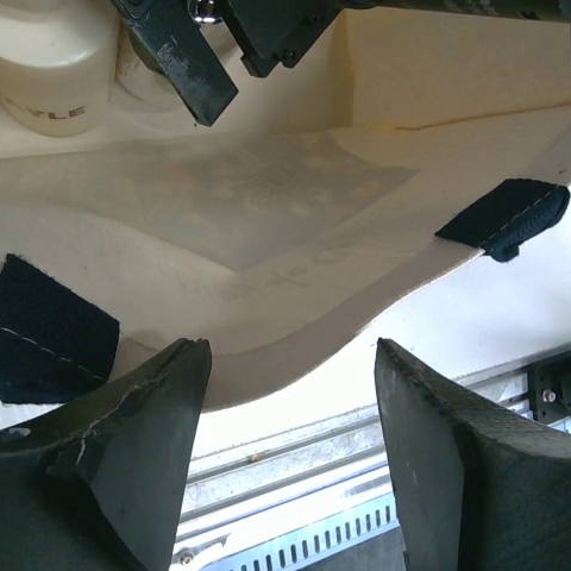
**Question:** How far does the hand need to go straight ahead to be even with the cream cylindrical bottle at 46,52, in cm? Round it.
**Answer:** I'd say 11 cm.

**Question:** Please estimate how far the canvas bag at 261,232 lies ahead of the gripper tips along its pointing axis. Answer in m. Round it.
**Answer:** About 0.11 m, forward only.

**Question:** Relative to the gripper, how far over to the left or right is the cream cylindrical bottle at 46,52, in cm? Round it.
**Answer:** 10 cm left, roughly.

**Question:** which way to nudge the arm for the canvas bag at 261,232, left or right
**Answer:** Easy: left.

